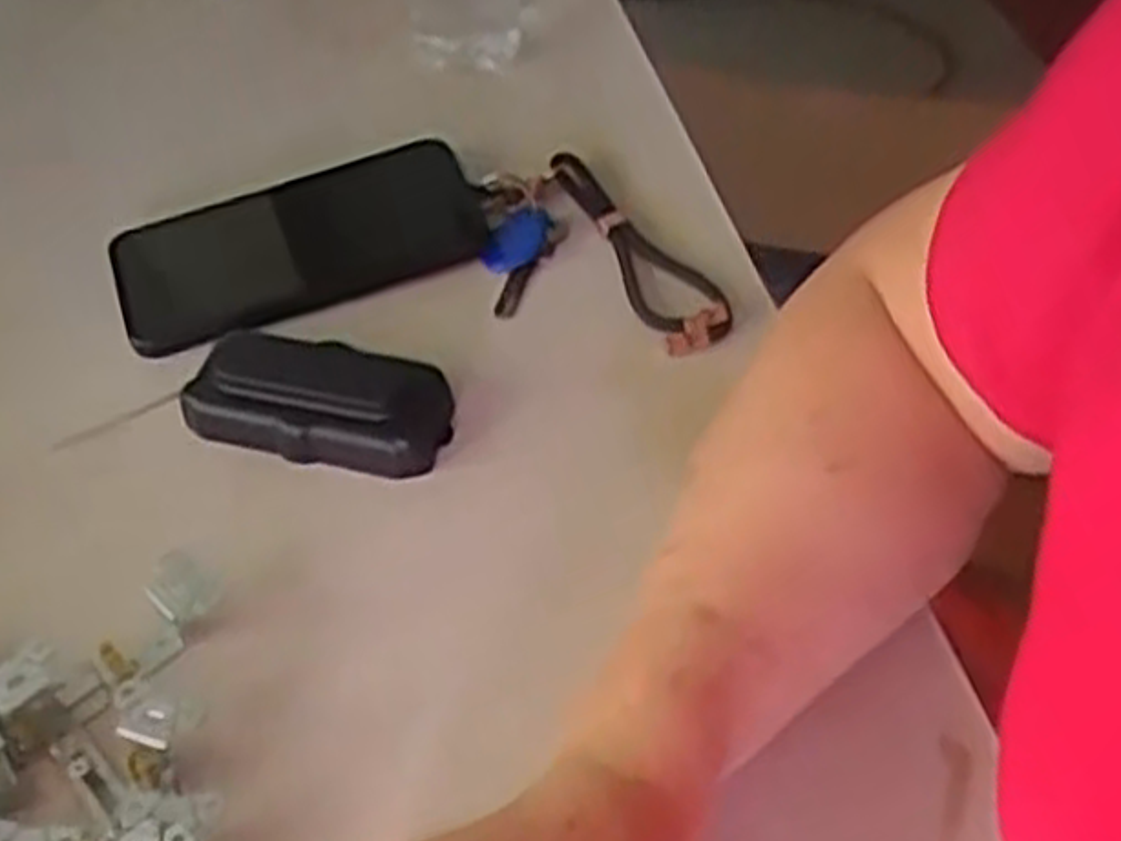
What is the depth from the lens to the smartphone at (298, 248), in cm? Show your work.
Edge pixels: (119, 306), (479, 195)
Real size parallel to the image plane ≈ 17.2 cm
Size in pixels = √((479 − 119)² + (306 − 195)²) = 377 px
Focal length ≈ 1290 px
Distance from the camera = focal length × real size / size in pixels = 1290 × 17.2 / 377 = 58.9 cm
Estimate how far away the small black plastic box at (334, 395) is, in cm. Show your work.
Edge pixels: (181, 391), (452, 438)
Real size parallel to the image plane ≈ 11.3 cm
Size in pixels = √((452 − 181)² + (438 − 391)²) = 275 px
Distance from the camera = focal length × real size / size in pixels = 1290 × 11.3 / 275 = 53.0 cm
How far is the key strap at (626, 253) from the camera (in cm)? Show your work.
Edge pixels: (480, 184), (730, 330)
Real size parallel to the image plane ≈ 12.8 cm
Size in pixels = √((730 − 480)² + (330 − 184)²) = 290 px
Distance from the camera = focal length × real size / size in pixels = 1290 × 12.8 / 290 = 56.9 cm
